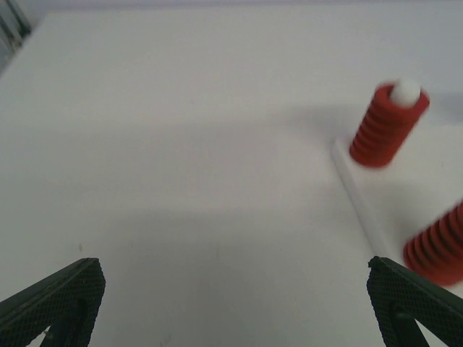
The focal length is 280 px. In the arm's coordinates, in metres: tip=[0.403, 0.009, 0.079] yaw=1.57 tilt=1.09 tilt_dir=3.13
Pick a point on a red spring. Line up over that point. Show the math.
Red spring: pixel (388, 123)
Spot straight below the gripper: (232, 320)
Offset right in the picture ≈ 0.092 m
Offset up in the picture ≈ 0.093 m
Picture right, in the arm's axes = (cos(yaw), sin(yaw)) = (cos(1.57), sin(1.57)) = (0.001, 1.000)
Picture up, in the arm's axes = (-sin(yaw), cos(yaw)) = (-1.000, 0.001)
Move = offset right × picture right + offset up × picture up = 0.092 × (0.001, 1.000) + 0.093 × (-1.000, 0.001) = (-0.093, 0.092) m
Target = tip + move = (0.403, 0.009) + (-0.093, 0.092) = (0.310, 0.101) m
Distance to move = √((-0.093)² + 0.092²) = 0.131 m
Lined up already (within 0.02 m)? 0.131 ≥ 0.02, so no
